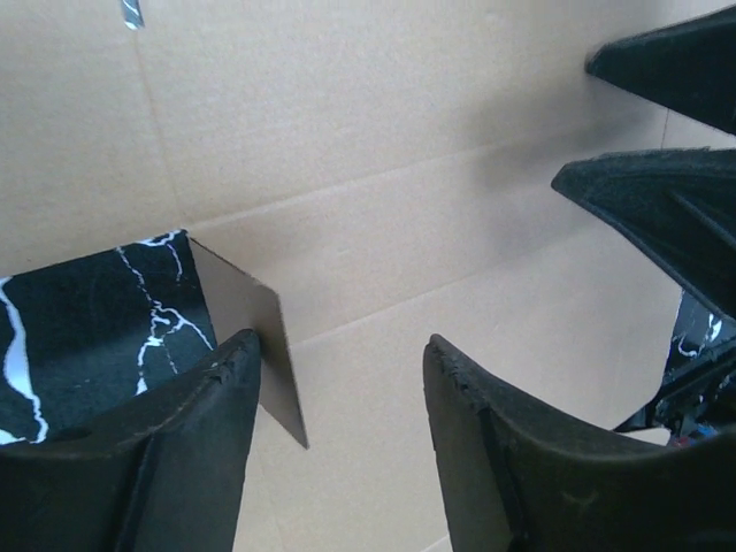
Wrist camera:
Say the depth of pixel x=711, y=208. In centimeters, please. 16.4 cm
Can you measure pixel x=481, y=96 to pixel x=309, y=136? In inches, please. 3.0 in
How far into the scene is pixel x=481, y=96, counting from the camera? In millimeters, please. 203 mm
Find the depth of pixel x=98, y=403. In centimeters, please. 16.9 cm
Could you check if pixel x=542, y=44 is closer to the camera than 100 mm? no
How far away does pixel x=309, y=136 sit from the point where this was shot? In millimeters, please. 172 mm
